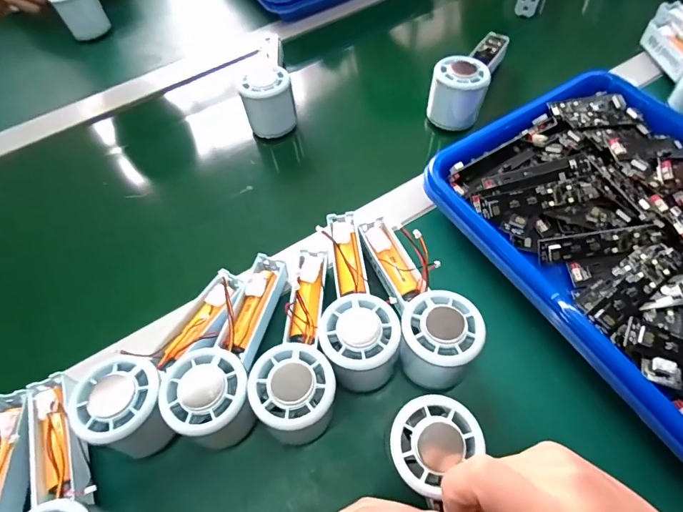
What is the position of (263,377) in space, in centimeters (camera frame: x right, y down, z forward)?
(-5.3, 8.2, 27.6)

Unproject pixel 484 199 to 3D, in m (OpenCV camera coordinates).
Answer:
(0.126, -0.050, 0.362)

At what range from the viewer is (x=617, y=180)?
1.195 ft

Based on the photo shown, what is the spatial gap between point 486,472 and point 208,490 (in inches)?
8.28

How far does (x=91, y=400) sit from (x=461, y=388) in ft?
0.870

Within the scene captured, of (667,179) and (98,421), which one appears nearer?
(98,421)

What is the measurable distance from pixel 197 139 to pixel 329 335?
37.33 inches

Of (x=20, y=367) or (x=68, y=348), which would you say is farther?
(x=68, y=348)

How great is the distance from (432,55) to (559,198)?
3.034 ft

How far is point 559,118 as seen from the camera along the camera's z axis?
39.8 cm

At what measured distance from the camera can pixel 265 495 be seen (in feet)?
0.970

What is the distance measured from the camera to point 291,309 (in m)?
0.323

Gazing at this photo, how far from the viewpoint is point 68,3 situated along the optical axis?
569 mm

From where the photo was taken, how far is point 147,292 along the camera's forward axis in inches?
63.31

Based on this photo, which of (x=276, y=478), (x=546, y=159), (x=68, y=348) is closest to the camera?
(x=276, y=478)

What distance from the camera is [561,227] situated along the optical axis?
363 millimetres

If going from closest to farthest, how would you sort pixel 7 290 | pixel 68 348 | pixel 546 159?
pixel 546 159 < pixel 7 290 < pixel 68 348

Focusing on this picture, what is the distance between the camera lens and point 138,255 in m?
1.510

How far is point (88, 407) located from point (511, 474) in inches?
10.09

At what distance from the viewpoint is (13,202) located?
1.186m

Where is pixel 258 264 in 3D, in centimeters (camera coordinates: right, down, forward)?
(-7.2, 0.7, 35.6)

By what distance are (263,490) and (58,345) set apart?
1342 millimetres

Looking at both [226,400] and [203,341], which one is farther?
[203,341]
